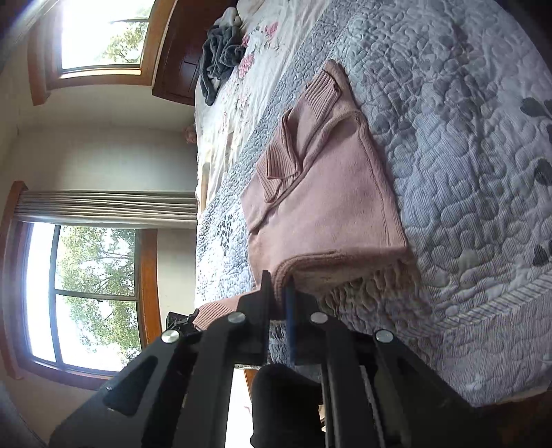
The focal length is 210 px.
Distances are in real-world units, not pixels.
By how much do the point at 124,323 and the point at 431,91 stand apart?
2.143 metres

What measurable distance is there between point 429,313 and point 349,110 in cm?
29.5

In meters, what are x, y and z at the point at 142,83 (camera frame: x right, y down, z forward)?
(-1.340, -1.418, 1.424)

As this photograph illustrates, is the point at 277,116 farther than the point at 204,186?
No

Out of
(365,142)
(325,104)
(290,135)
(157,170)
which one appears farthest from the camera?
(157,170)

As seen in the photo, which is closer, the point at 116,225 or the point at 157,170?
the point at 116,225

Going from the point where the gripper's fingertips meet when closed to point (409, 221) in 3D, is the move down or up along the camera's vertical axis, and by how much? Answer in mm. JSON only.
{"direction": "up", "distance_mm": 42}

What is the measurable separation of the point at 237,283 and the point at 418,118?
26.82 inches

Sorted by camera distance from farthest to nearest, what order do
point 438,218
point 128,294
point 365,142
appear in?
point 128,294 → point 365,142 → point 438,218

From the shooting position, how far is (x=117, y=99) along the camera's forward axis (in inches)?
57.28

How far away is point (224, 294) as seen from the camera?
0.774m

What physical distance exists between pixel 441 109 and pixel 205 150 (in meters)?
1.274

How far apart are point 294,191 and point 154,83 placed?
6.680ft

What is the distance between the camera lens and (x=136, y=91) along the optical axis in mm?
1474

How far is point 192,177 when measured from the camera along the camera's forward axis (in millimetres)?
2012

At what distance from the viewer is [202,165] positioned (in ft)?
3.769

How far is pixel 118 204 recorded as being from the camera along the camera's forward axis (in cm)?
143.1

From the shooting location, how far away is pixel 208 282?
3.286 ft

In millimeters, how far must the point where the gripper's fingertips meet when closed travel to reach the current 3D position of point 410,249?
165

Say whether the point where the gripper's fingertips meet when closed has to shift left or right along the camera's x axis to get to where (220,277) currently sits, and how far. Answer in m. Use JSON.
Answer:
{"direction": "left", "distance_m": 0.237}

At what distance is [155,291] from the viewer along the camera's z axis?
1483 mm

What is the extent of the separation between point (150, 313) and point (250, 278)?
4.404ft

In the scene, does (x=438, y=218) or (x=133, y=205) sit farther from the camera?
(x=133, y=205)

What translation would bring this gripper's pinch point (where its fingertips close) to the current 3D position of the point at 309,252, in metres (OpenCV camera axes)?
(0.055, 0.009, 0.237)

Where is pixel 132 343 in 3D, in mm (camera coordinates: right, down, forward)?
(-1249, 1019, 1296)

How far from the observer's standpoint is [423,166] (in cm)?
19.1

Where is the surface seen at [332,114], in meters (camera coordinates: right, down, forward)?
(0.092, -0.186, 0.310)
